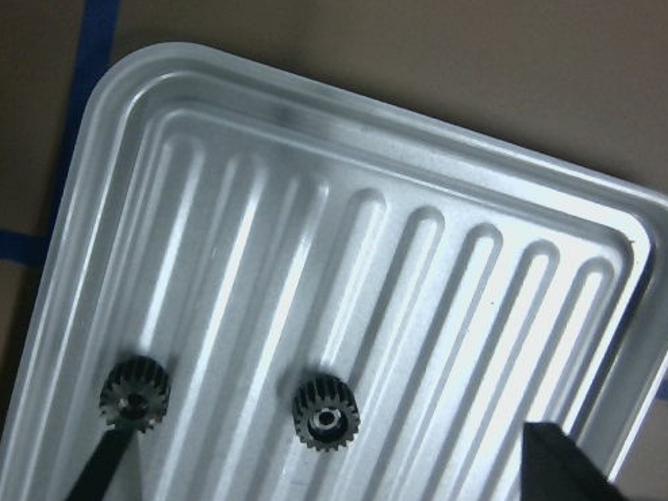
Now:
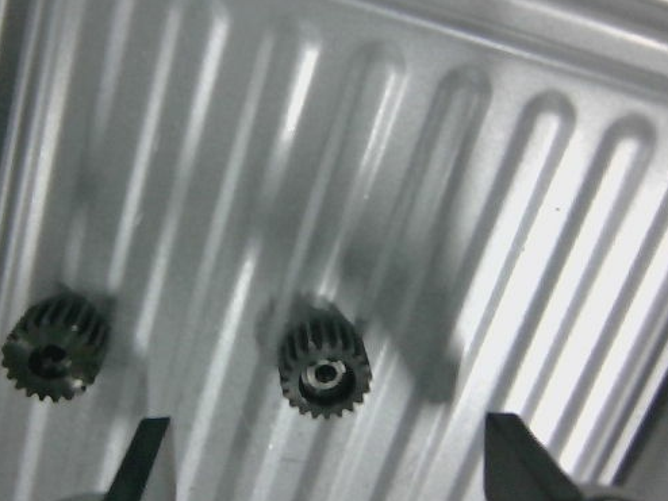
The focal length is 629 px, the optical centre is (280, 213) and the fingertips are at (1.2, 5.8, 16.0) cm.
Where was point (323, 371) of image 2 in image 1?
[325, 416]
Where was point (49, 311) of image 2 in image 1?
[134, 369]
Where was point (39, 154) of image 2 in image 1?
[132, 259]
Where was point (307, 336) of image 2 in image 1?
[314, 390]
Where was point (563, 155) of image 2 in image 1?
[494, 267]
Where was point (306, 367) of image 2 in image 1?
[313, 413]
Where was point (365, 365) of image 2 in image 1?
[355, 412]
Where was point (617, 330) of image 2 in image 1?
[536, 390]
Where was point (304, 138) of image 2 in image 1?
[316, 251]
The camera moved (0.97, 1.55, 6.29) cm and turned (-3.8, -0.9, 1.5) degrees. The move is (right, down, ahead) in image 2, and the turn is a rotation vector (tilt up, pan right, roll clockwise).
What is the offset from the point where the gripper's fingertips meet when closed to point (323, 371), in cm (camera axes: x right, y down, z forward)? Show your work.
Same point in image 1: (325, 416)
Lens distortion: small
Without the rotation = (325, 416) rotated by (3.8, 0.9, -1.5) degrees = (339, 370)
Shift in x = 339 - 323 = 16 px
Pixels from centre = 339 - 280 = 59 px
Depth = (focal length · move right - pixels from centre · move ahead) / shift = (629 · 0.97 - 59 · 6.29) / 16 = (610.13 - 371.11) / 16 = 239.02 / 16 = 14.9 cm
Right of the camera = (x - centre x) · depth / focal length = (323 - 280) · 14.9 / 629 = 1.0 cm
Down from the camera = (y - centre y) · depth / focal length = (371 - 213) · 14.9 / 629 = 3.7 cm
From the fingertips = (right, down, depth) - fingertips = (1.0, 3.7, 14.9) - (1.2, 5.8, 16.0) = (-0.2, -2.1, -1.1) cm
Is that point where the fingertips would close? no
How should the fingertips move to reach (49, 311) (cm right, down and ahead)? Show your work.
Same point in image 1: (134, 369)
Lens distortion: small
Without the rotation = (134, 369) rotated by (3.8, 0.9, -1.5) degrees = (150, 328)
Shift in x = 150 - 49 = 101 px
Pixels from centre = 150 - 280 = -130 px
Depth = (focal length · move right - pixels from centre · move ahead) / shift = (629 · 0.97 - (-130) · 6.29) / 101 = (610.13 - (-817.7)) / 101 = 1427.83 / 101 = 14.1 cm
Right of the camera = (x - centre x) · depth / focal length = (49 - 280) · 14.1 / 629 = -5.2 cm
Down from the camera = (y - centre y) · depth / focal length = (311 - 213) · 14.1 / 629 = 2.2 cm
From the fingertips = (right, down, depth) - fingertips = (-5.2, 2.2, 14.1) - (1.2, 5.8, 16.0) = (-6.4, -3.6, -1.9) cm
Is that point where the fingertips would close? no
